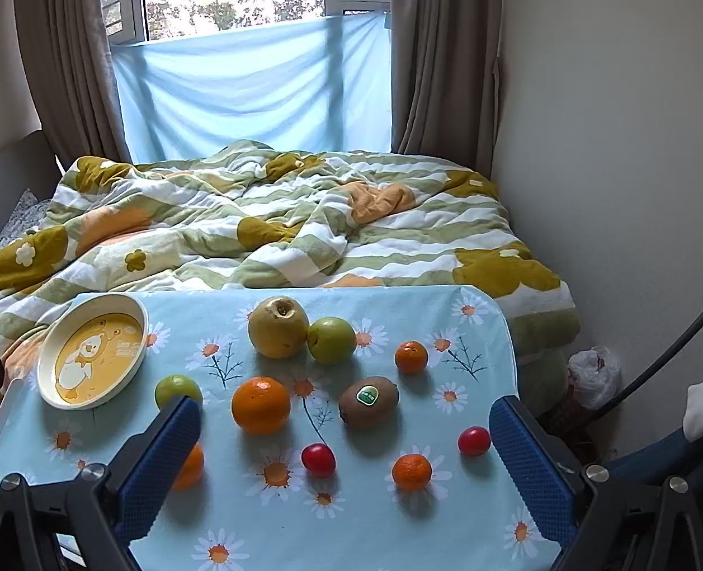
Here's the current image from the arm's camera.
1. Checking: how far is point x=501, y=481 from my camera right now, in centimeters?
27.6 centimeters
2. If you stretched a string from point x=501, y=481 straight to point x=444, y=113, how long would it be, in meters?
1.408 meters
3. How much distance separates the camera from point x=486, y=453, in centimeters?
30.1 centimeters
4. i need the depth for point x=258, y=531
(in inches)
9.6 inches
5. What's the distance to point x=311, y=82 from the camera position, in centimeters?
134.2 centimeters
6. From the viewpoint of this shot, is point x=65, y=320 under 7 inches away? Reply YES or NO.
NO
